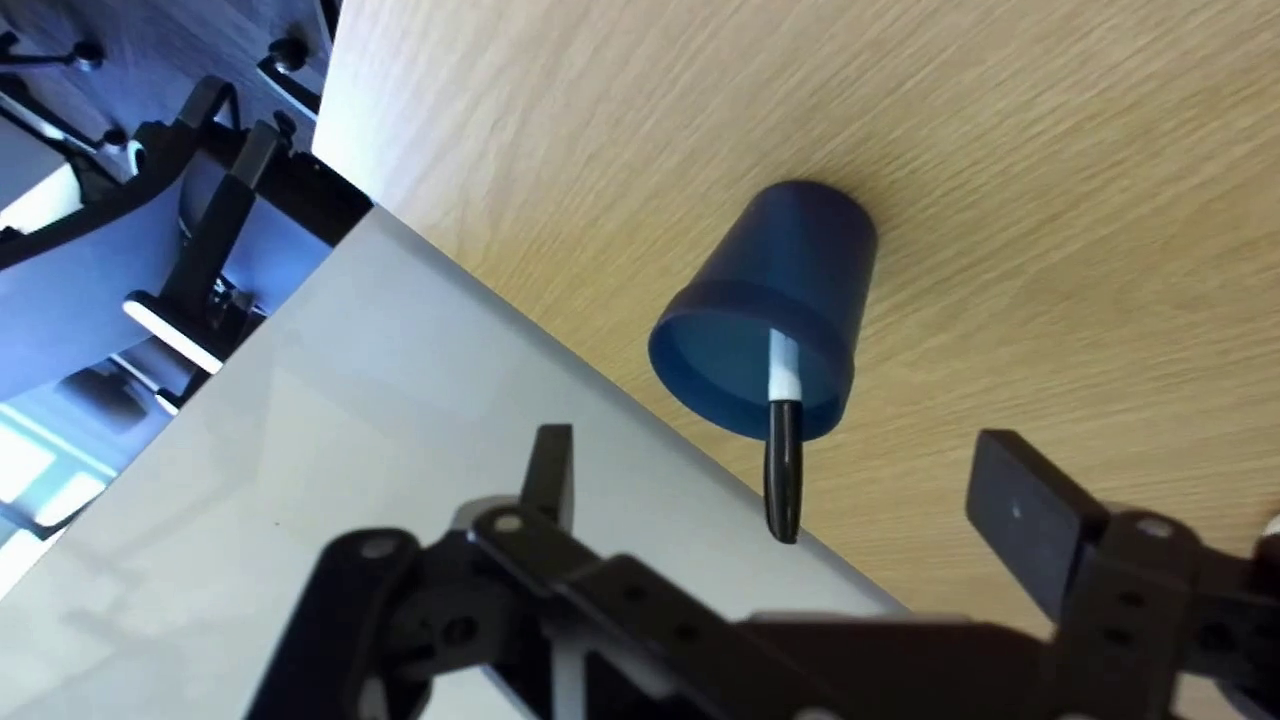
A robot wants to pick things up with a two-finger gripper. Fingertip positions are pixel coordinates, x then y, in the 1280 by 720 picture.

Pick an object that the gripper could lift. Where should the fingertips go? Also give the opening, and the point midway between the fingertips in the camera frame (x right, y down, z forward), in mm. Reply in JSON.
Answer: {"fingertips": [[656, 285], [875, 381]], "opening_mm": 90, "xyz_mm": [46, -12, 279]}

